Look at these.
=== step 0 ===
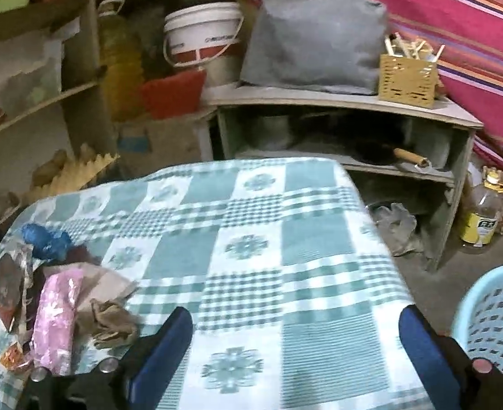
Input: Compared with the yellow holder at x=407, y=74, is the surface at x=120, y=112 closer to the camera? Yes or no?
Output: no
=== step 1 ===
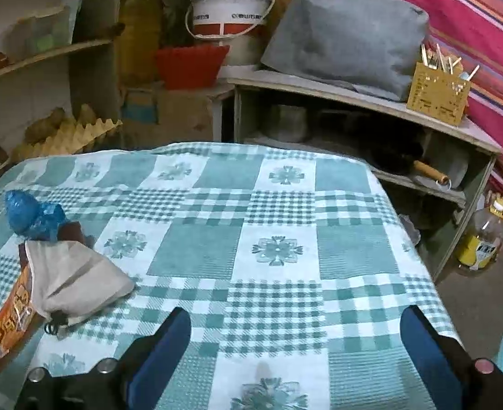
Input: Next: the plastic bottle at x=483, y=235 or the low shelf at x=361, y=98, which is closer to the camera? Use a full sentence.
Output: Looking at the plastic bottle at x=483, y=235 and the low shelf at x=361, y=98, the camera sits closer to the low shelf.
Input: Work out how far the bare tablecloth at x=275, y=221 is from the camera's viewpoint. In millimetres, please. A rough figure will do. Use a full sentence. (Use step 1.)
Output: The camera sees the bare tablecloth at x=275, y=221 at a depth of 307 mm.
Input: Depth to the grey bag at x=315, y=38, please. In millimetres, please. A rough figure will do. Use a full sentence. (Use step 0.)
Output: The grey bag at x=315, y=38 is at a depth of 678 mm.
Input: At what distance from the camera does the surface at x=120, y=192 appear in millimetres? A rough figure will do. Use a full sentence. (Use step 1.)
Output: The photo places the surface at x=120, y=192 at a depth of 348 mm.
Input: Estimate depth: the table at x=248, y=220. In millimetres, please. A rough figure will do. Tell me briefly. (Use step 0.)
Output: The depth of the table at x=248, y=220 is 362 mm.
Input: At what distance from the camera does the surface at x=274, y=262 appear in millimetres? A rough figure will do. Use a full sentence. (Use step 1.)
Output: The range from the camera to the surface at x=274, y=262 is 254 mm.
